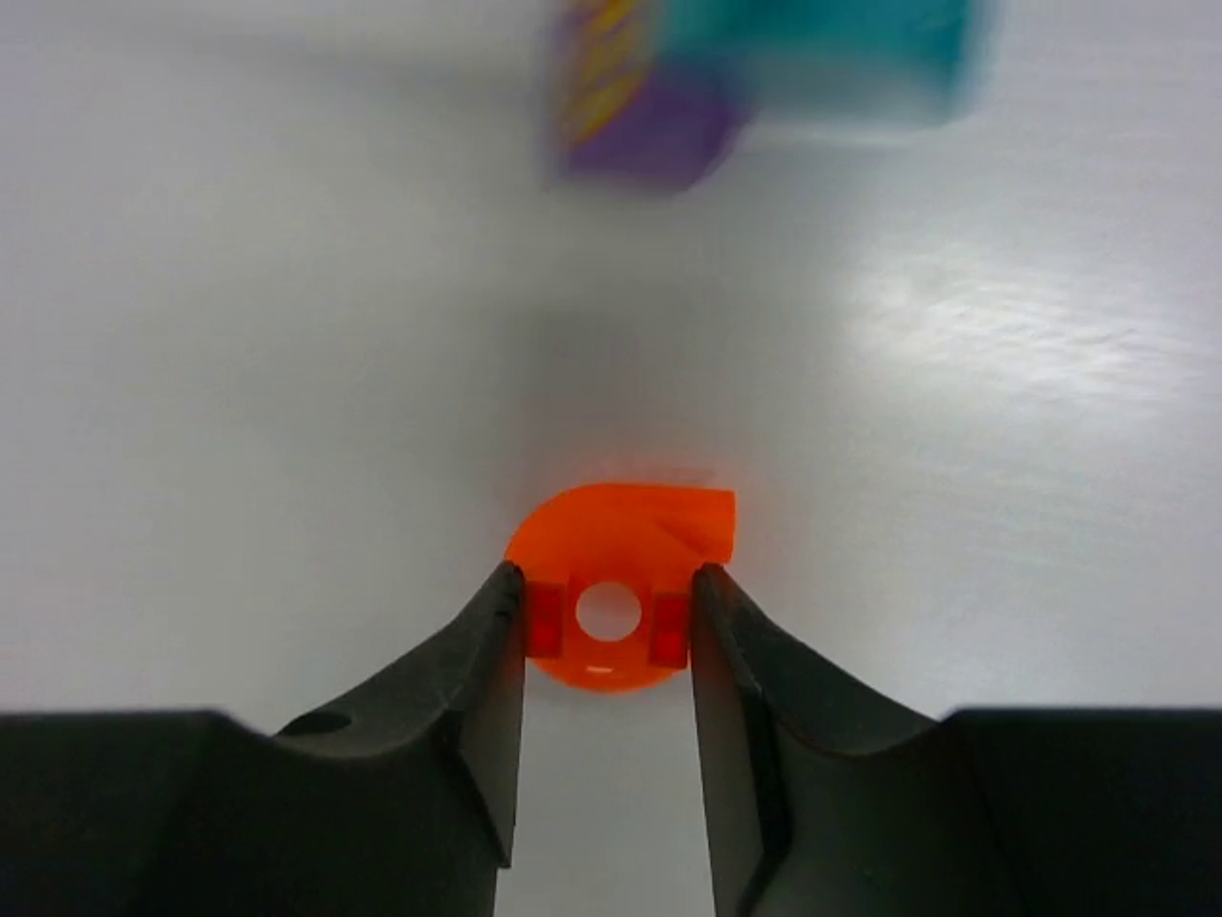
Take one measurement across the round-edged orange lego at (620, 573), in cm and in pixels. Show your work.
Real span ≈ 4.1 cm
Endpoints: (620, 484), (620, 690)
Apparent span = 690 - 484 = 206 px
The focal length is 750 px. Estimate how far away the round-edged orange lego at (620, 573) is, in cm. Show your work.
Distance = focal length · real span / apparent span = 750 · 4.1 / 206 = 14.9 cm
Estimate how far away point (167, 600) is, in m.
0.201
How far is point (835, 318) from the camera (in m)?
0.151
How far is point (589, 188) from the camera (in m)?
0.152
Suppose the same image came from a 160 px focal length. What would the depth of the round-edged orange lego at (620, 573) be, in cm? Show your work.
Distance = focal length · real span / apparent span = 160 · 4.1 / 206 = 3.2 cm
